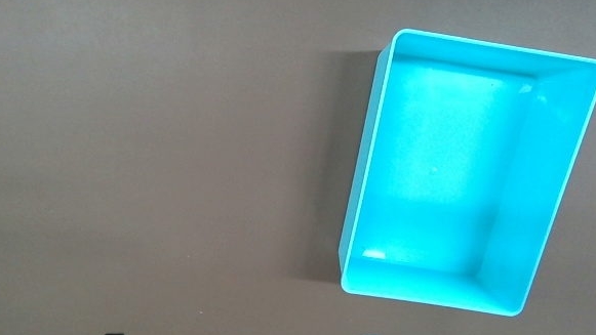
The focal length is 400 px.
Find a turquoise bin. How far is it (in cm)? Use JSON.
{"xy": [473, 130], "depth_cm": 55.2}
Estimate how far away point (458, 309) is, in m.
0.625
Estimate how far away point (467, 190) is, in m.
0.572
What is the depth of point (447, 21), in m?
0.522
